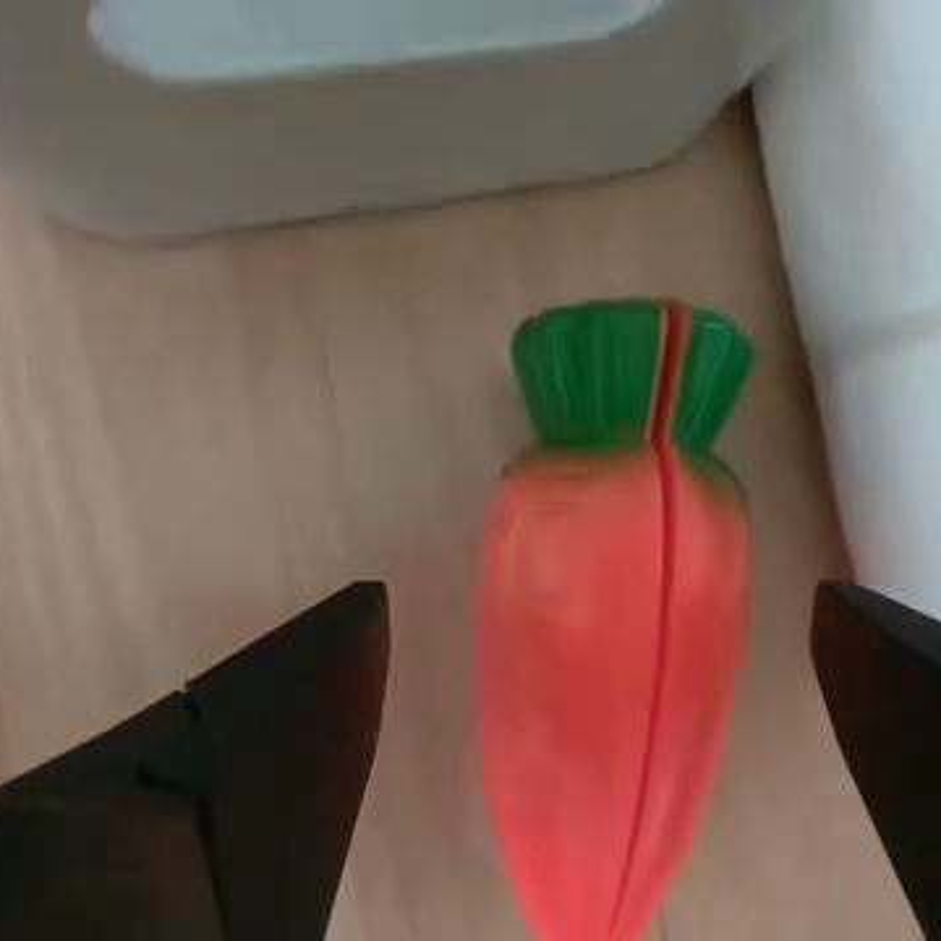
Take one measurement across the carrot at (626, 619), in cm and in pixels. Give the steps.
True span ~ 3.4 cm
Opposite edges: (479, 618), (745, 621)
Span in pixels = sqrt((745 - 479)**2 + (621 - 618)**2) = 266 px
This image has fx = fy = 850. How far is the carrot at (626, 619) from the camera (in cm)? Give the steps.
Depth = focal length * true span / span in pixels = 850 * 3.4 / 266 = 10.9 cm
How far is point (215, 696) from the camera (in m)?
0.073
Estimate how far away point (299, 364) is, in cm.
13.5
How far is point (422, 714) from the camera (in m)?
0.131
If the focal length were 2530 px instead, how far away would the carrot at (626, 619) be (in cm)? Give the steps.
Depth = focal length * true span / span in pixels = 2530 * 3.4 / 266 = 32.3 cm
